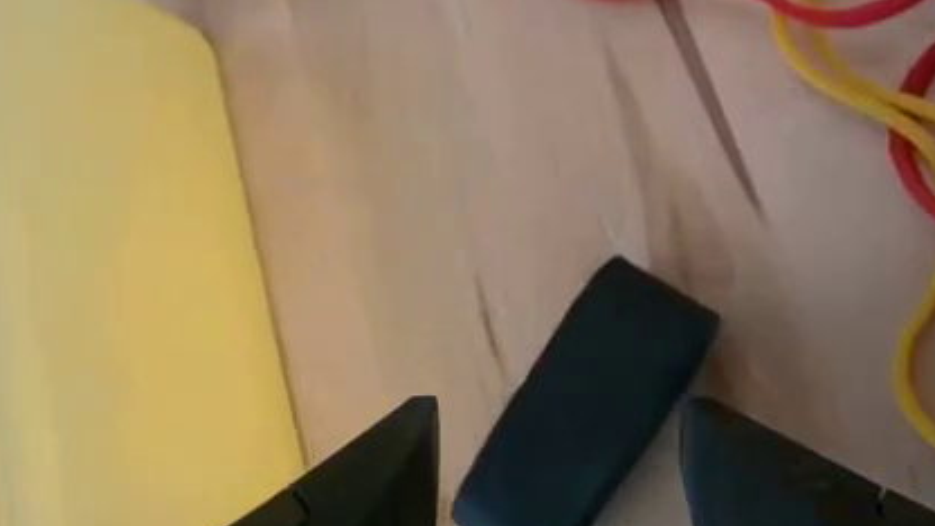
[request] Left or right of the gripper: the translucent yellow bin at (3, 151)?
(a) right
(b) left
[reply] b
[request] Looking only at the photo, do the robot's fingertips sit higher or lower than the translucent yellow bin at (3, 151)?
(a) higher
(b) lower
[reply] b
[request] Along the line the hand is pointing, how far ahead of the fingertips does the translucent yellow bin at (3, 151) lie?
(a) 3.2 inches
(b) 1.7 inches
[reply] b
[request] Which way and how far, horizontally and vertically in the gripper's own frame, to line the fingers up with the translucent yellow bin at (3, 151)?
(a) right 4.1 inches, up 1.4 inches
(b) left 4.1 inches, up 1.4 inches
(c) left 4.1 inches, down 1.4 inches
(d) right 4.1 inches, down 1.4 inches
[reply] b
